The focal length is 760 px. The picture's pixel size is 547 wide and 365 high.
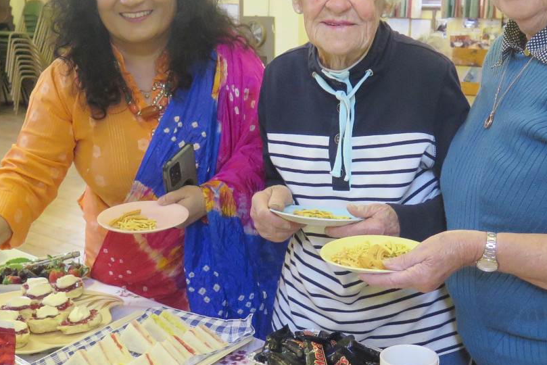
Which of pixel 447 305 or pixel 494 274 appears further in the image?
pixel 447 305

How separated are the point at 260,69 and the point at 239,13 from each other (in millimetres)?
6465

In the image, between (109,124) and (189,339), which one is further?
(109,124)

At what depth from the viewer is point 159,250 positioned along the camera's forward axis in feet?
6.91

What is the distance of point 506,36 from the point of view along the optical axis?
147 cm

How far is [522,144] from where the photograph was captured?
4.27 ft

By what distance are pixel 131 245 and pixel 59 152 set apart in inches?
13.2

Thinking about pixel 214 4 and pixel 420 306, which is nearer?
pixel 420 306

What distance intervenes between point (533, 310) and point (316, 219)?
0.44 m

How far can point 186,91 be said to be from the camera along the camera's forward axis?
211 cm

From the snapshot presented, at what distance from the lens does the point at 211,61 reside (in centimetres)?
216

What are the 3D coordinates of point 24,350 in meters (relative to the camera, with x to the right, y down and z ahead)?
(-0.53, 0.36, 1.64)

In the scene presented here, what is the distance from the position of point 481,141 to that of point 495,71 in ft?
0.62

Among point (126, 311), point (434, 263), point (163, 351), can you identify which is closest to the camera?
point (434, 263)

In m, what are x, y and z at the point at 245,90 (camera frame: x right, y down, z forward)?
(-0.08, -0.26, 2.14)

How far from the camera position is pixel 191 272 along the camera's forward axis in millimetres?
2063

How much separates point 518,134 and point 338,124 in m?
0.49

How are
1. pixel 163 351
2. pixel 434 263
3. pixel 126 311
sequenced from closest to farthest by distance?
pixel 434 263, pixel 163 351, pixel 126 311

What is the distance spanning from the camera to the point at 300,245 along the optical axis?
1.79 m

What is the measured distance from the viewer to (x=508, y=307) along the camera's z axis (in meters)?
1.36

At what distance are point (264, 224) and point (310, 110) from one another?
0.29 meters

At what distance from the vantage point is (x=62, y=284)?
1941 millimetres

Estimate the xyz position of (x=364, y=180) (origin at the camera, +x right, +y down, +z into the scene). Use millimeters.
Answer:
(205, -6, 1685)
